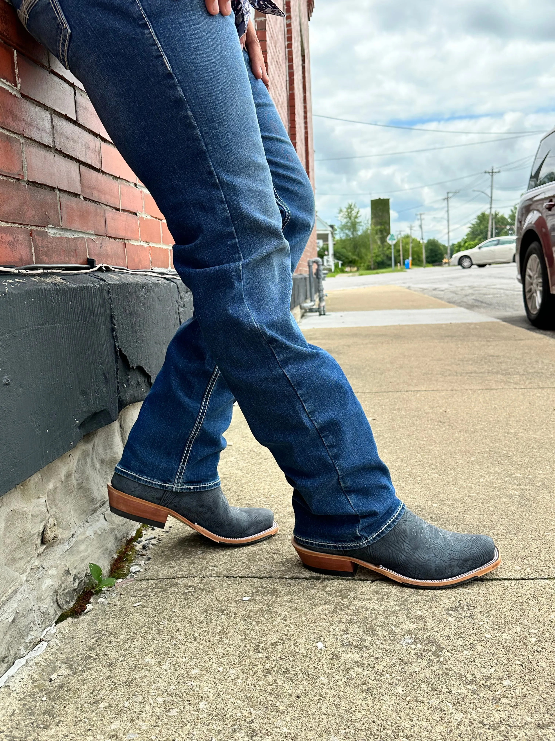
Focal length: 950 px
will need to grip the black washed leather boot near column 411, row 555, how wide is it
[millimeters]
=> 115 mm
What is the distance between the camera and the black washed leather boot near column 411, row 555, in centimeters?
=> 140.1 cm
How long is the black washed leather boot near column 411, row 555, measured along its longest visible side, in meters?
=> 0.299 m
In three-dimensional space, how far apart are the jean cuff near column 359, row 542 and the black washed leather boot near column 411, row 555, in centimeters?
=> 7.8 cm
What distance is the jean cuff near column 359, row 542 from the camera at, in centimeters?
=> 140.0 cm
